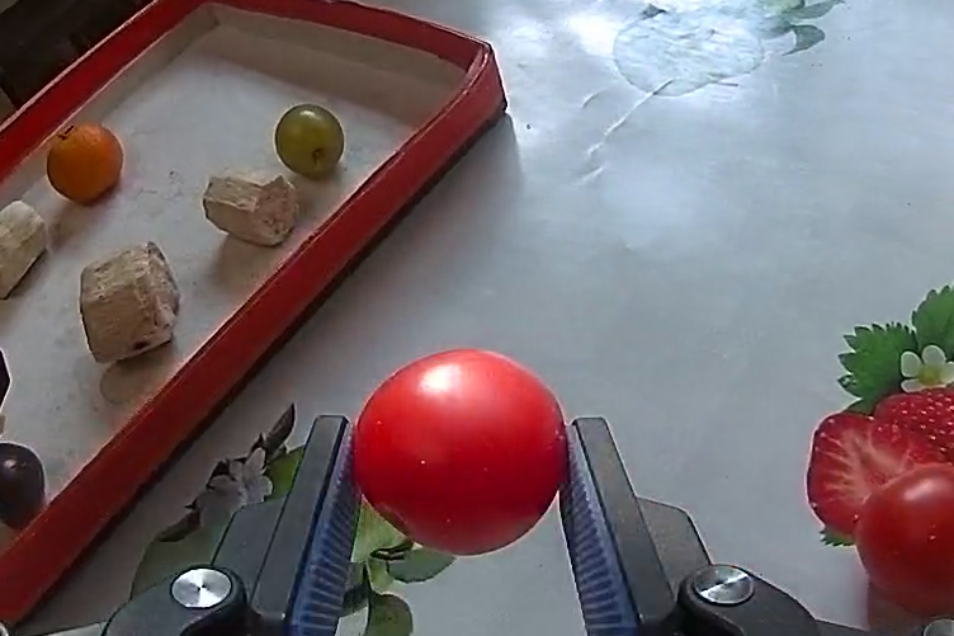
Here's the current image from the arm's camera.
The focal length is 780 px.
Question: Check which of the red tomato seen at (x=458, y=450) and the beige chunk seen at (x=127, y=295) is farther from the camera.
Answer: The beige chunk.

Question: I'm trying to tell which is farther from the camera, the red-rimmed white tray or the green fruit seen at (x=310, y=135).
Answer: The red-rimmed white tray.

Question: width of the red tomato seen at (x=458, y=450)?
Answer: 1.2 in.

